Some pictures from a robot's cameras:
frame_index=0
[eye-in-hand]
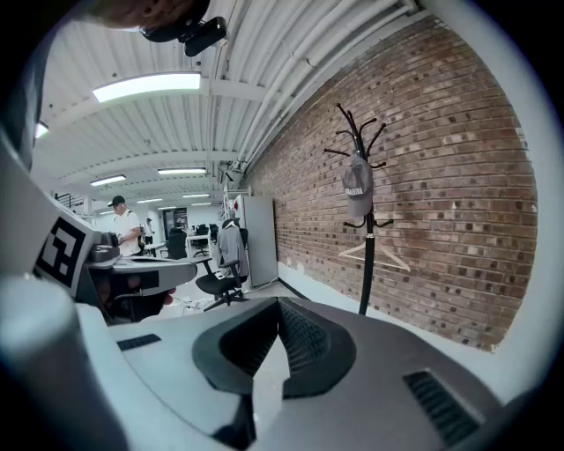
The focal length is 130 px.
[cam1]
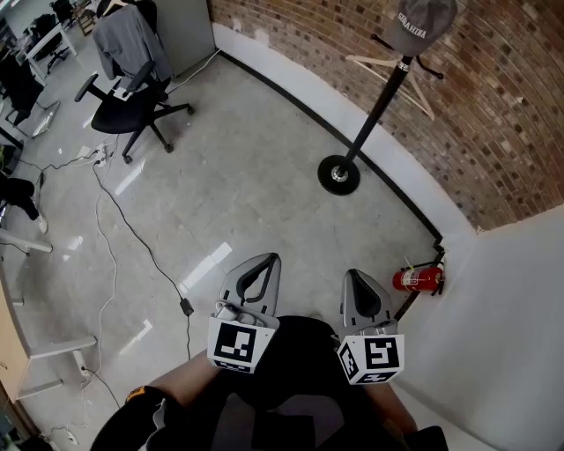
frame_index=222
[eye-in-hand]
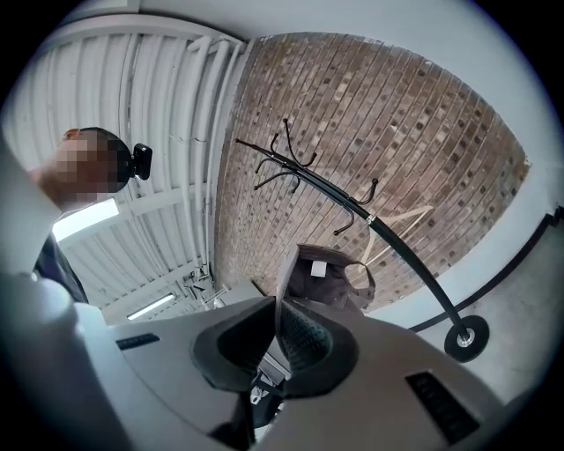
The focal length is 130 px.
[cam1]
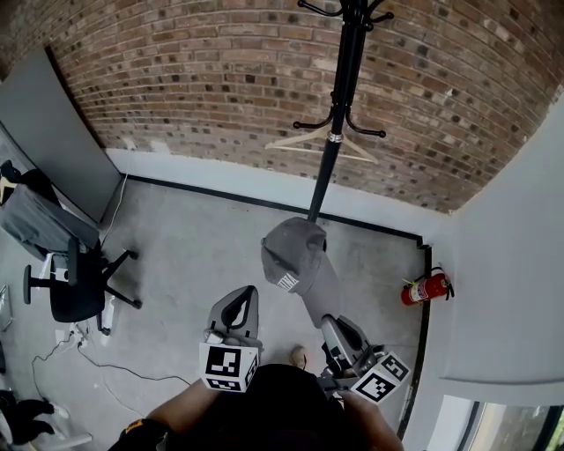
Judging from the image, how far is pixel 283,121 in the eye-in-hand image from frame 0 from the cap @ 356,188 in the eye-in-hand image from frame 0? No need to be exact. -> 6 ft
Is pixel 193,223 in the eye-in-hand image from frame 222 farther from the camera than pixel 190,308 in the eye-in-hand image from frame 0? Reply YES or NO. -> YES
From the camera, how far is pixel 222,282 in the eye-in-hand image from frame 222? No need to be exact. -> 11 ft
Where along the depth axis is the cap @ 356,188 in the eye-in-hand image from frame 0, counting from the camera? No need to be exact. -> 2 ft
